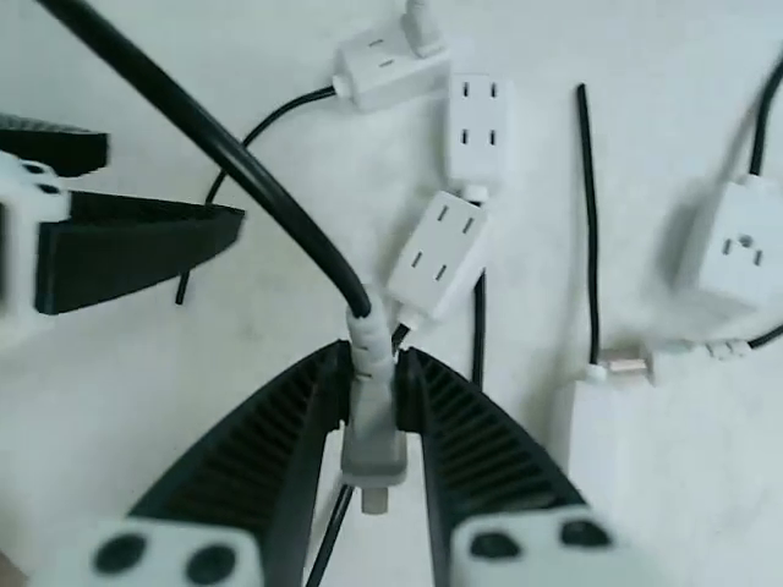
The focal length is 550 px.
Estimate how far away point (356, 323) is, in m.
0.12
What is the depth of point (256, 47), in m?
0.29
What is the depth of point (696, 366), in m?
0.21
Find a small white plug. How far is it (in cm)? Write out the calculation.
Pixel: (436, 274)
Endpoints: (404, 325), (474, 205)
Size in pixels = √((474 − 404)² + (325 − 205)²) = 139 px
Real size ≈ 5.8 cm
Distance = focal length × real size / size in pixels = 550 × 5.8 / 139 = 22.9 cm
